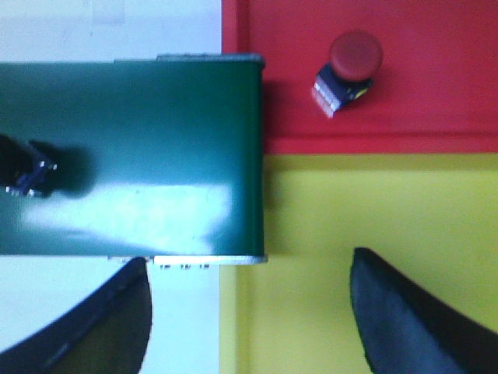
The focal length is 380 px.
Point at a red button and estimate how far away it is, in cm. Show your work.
Pixel: (356, 50)
Edge pixels: (330, 56), (382, 56)
Size in pixels = 382 - 330 = 52 px
Real size: about 3.6 cm
Distance from the camera = focal length * real size / size in pixels = 380 * 3.6 / 52 = 26.3 cm
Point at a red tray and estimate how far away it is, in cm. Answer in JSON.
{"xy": [429, 101], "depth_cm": 34.5}
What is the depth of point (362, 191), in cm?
34.1
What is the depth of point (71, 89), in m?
0.28
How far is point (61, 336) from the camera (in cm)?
7.4
